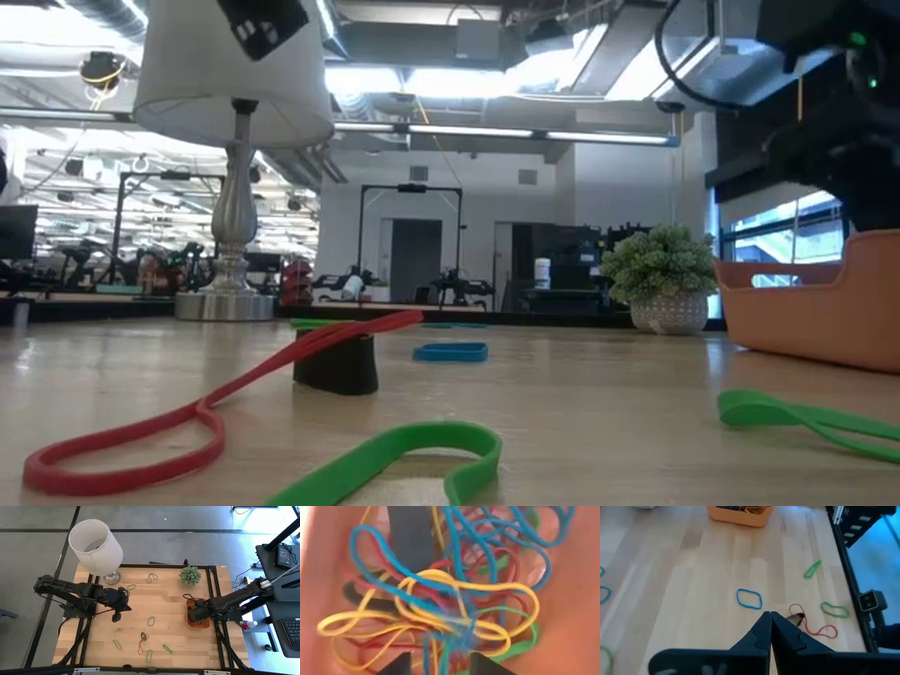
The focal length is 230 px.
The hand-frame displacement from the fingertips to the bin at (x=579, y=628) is 7cm to the right, 1cm up and 1cm forward.
